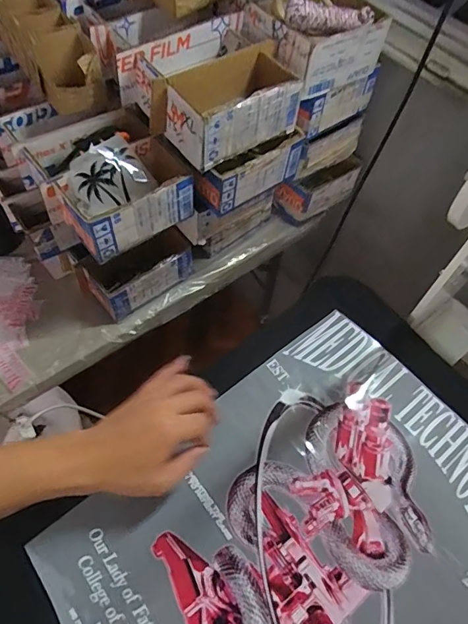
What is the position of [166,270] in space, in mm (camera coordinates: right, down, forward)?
(-107, -66, 696)

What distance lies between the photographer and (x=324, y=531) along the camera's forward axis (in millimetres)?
447

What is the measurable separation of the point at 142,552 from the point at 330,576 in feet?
0.604

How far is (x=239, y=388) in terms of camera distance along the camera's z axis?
20.52 inches

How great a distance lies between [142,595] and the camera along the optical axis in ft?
1.347

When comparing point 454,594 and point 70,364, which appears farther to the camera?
point 70,364

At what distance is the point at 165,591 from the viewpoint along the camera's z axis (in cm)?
41.3

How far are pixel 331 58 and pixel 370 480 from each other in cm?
54.0

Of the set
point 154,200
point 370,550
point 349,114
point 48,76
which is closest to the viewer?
point 370,550

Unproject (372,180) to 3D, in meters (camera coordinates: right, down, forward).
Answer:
(0.248, -0.236, 0.790)

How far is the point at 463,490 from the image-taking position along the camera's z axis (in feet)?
1.565

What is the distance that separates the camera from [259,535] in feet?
1.446

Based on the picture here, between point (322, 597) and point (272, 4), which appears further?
point (272, 4)

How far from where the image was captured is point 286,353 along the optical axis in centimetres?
54.8

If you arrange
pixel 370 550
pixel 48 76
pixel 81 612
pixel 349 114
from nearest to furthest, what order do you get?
pixel 81 612, pixel 370 550, pixel 48 76, pixel 349 114

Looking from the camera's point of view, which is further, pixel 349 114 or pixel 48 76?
pixel 349 114

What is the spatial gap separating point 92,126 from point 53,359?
0.339 metres

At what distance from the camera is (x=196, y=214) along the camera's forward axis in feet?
2.098

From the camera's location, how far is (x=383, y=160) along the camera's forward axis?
760 millimetres

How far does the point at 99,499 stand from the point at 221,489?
0.124m

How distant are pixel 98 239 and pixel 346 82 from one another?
437mm

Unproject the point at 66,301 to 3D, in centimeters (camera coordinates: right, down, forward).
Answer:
(-27.4, -1.8, 72.2)

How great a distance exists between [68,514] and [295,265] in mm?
845
